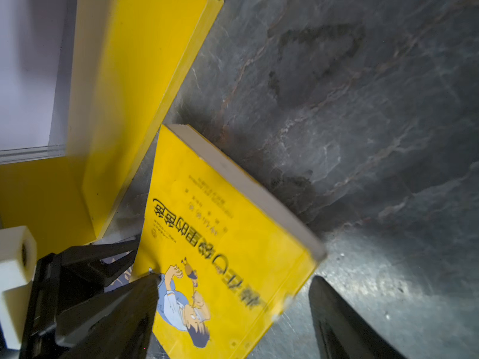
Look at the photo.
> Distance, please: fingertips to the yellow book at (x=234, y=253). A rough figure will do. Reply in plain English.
4 centimeters.
